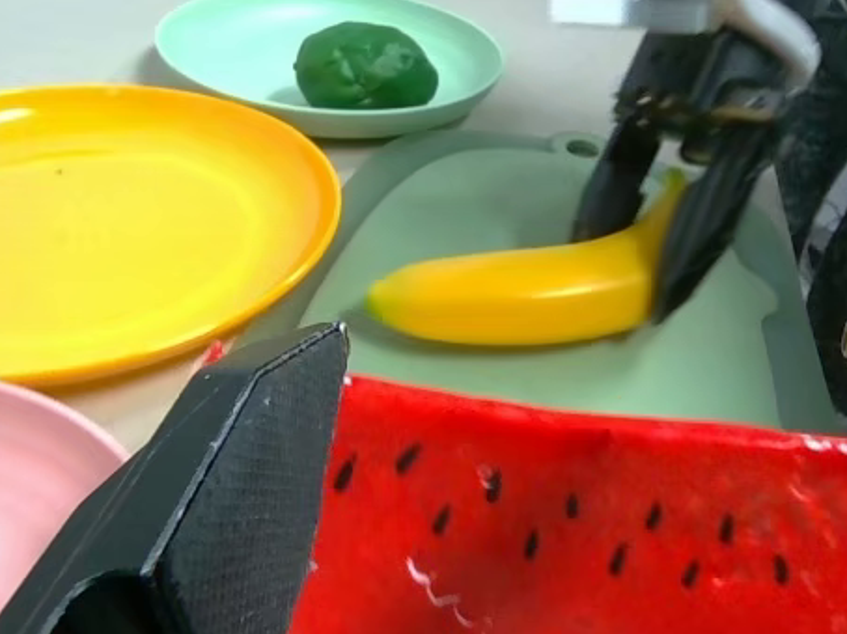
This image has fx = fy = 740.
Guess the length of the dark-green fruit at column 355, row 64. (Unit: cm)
Best guess, 7.1 cm.
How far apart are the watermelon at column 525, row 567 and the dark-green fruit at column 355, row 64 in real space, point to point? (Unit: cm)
My estimate is 29.3 cm.
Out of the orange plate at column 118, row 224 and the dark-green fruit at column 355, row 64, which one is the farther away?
The dark-green fruit.
